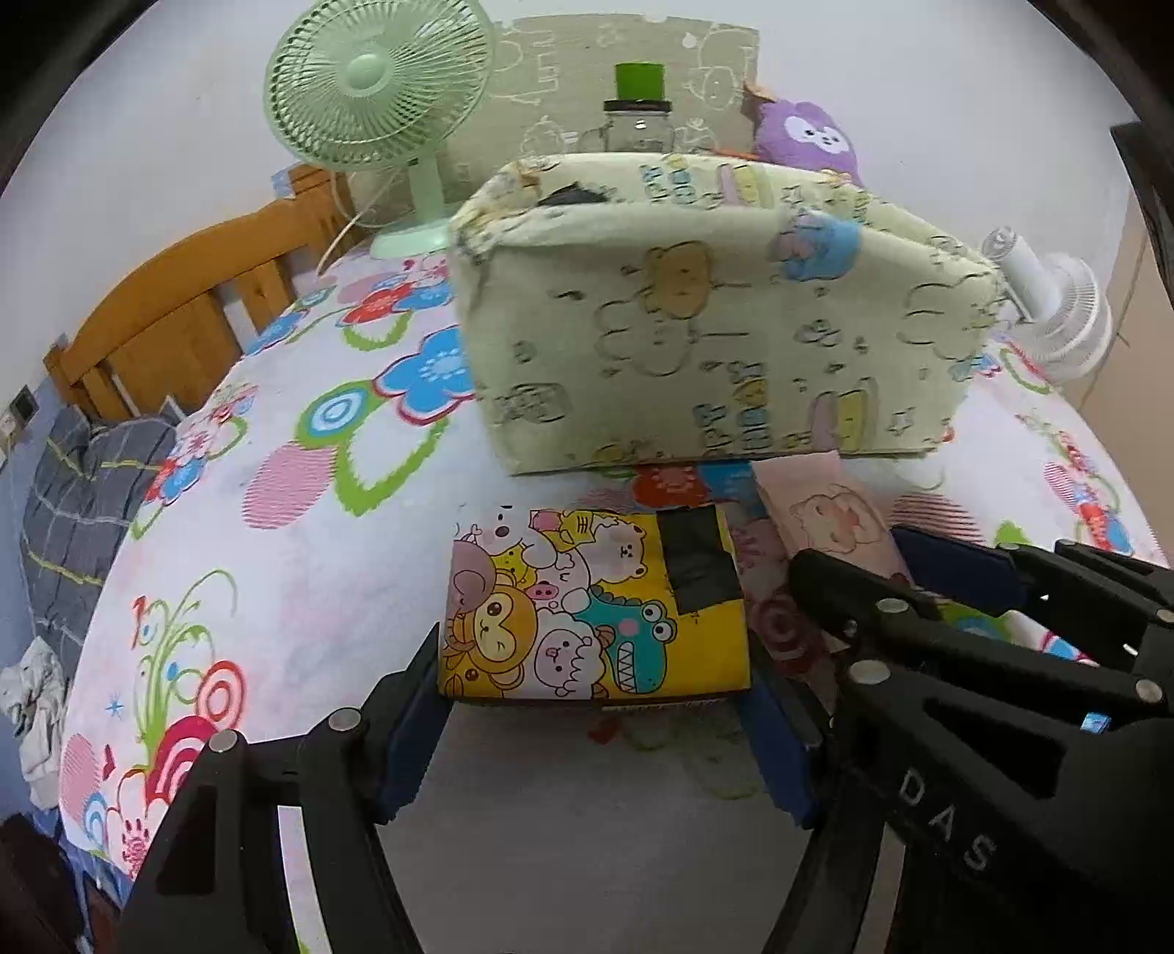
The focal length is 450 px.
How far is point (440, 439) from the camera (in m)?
0.189
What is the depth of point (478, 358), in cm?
12.4
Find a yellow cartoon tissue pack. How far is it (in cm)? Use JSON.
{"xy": [588, 607], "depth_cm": 10.3}
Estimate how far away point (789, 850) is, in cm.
8.5
